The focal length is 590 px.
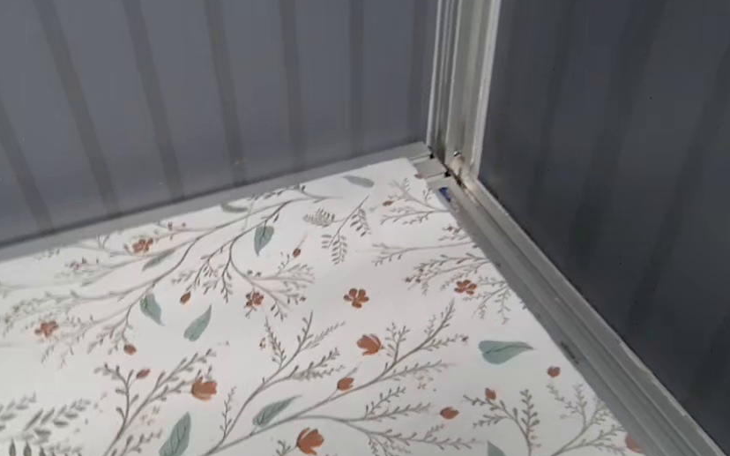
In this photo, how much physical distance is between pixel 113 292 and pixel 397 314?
0.201m

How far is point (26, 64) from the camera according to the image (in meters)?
0.407

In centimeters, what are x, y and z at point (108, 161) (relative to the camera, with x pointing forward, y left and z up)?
(47.0, 21.1, 5.0)

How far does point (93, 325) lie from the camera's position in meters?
0.383

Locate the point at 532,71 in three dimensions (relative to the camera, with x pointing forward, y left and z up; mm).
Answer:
(467, -122, 107)

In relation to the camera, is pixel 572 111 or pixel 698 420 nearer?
pixel 698 420

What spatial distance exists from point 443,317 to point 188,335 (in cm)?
16.8

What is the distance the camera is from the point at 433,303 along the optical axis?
0.398 m

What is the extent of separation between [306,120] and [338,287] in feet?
0.555

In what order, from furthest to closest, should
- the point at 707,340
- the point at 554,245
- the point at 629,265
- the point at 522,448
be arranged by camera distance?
the point at 554,245 → the point at 629,265 → the point at 707,340 → the point at 522,448

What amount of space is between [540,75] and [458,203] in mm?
108

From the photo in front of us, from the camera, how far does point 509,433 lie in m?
0.326

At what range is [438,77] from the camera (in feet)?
1.770

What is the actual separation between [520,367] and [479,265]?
85 mm

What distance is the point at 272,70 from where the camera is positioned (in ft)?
1.580

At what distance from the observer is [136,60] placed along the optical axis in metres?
0.436

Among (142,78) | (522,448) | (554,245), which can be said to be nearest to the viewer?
(522,448)

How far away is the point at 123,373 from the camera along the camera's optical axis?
35.3 cm

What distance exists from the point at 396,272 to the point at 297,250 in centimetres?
7.5

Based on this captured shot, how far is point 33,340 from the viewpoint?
0.372 metres

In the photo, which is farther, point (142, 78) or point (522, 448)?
point (142, 78)

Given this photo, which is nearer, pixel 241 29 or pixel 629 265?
pixel 629 265

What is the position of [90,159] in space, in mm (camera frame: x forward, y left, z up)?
(463, 223, 51)
